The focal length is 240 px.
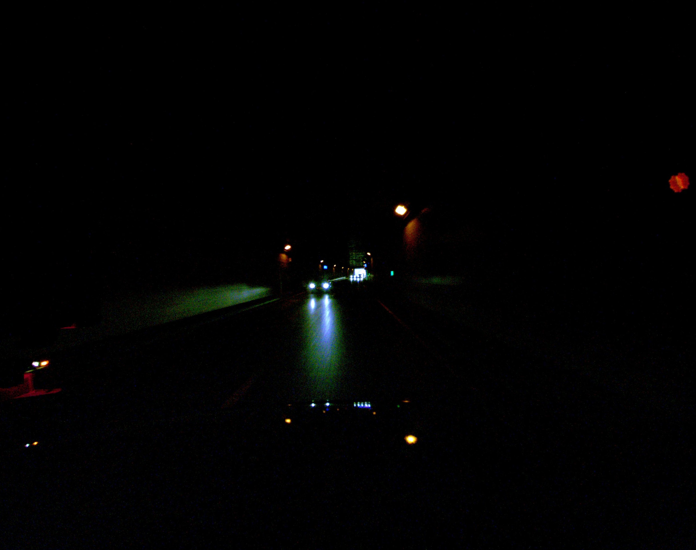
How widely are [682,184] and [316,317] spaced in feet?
31.0

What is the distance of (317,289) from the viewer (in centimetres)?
2199

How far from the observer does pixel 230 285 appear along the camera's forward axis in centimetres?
1230

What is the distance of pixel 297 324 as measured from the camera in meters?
8.56

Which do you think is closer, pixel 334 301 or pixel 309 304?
pixel 309 304

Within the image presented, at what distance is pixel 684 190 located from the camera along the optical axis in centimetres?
191

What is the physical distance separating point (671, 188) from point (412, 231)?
8564 millimetres

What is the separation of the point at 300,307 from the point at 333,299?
3.99 m

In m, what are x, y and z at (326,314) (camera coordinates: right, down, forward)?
(-0.97, 1.59, 10.55)

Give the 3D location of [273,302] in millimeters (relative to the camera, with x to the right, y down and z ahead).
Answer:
(-4895, 1623, 15844)

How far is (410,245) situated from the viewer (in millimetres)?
10854

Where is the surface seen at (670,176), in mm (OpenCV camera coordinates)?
(2641, -833, 2012)

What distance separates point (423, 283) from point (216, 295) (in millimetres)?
9014

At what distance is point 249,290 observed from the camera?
14.5 metres

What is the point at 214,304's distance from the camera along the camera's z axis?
35.7ft

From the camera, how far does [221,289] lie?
451 inches

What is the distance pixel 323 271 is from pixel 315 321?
39.7 metres

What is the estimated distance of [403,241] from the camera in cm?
1233

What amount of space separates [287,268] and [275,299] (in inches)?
274
